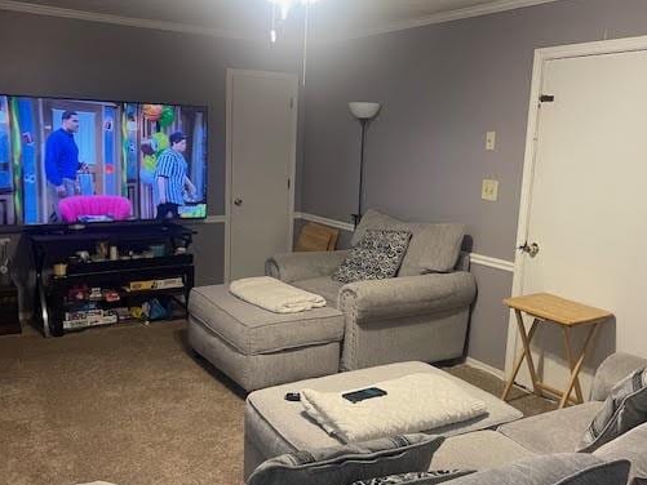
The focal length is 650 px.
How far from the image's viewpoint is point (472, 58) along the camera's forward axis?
4.29 meters

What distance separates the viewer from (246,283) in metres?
4.15

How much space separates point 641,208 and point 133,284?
345 cm

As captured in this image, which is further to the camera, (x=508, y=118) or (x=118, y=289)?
(x=118, y=289)

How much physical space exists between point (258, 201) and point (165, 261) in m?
1.22

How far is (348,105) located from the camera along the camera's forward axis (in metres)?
5.46

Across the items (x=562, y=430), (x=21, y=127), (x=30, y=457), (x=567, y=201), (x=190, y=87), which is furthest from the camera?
(x=190, y=87)

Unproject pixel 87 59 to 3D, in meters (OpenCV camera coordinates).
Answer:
(-1.81, -1.40, 4.93)

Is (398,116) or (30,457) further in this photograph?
(398,116)

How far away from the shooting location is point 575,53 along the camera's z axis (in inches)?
143

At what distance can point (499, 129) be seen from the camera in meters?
4.11

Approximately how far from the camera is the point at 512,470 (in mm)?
1297

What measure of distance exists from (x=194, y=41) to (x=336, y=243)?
207cm

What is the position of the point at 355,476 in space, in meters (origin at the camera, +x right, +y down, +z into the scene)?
(0.07, 0.50, 1.38)

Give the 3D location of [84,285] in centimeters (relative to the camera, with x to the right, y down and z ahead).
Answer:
(-177, 32, 476)

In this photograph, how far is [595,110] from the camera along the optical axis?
11.7 ft

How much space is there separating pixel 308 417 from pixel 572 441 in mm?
912

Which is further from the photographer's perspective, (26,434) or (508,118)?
(508,118)

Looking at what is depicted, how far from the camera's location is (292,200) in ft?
20.0

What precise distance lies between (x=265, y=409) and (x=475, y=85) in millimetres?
2756

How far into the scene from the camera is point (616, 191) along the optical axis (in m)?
3.50

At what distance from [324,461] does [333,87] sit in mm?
4643

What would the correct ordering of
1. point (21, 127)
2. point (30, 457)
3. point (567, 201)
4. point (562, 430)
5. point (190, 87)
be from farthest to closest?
point (190, 87) → point (21, 127) → point (567, 201) → point (30, 457) → point (562, 430)
